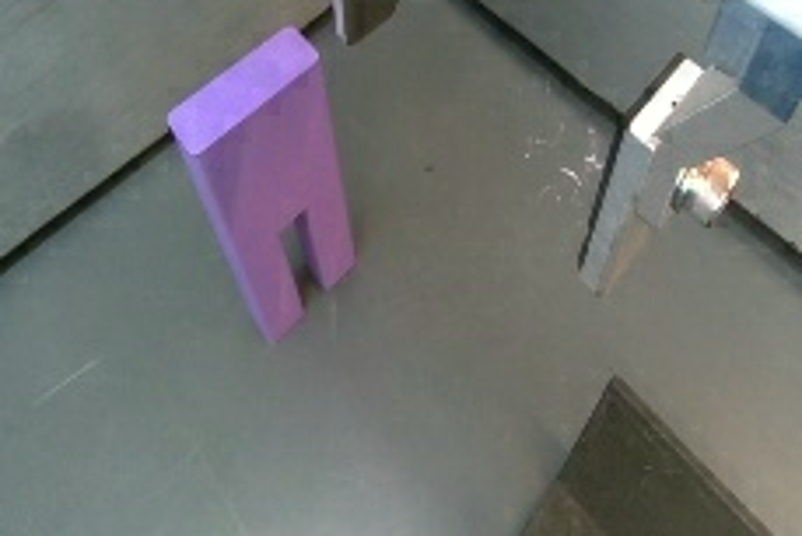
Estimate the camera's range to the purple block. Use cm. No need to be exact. 20
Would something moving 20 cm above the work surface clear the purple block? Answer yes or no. yes
